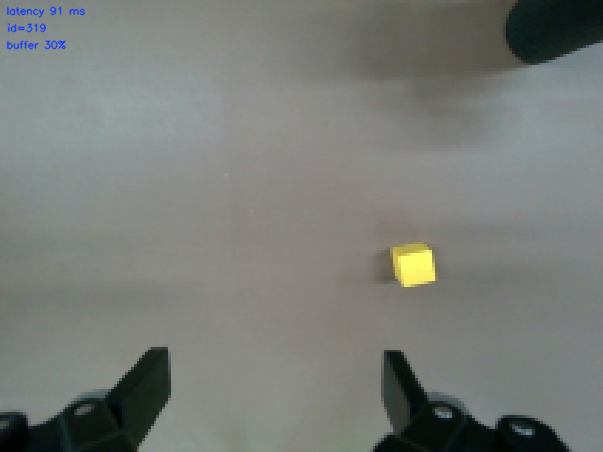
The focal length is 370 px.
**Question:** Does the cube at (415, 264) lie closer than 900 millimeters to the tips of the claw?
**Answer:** Yes

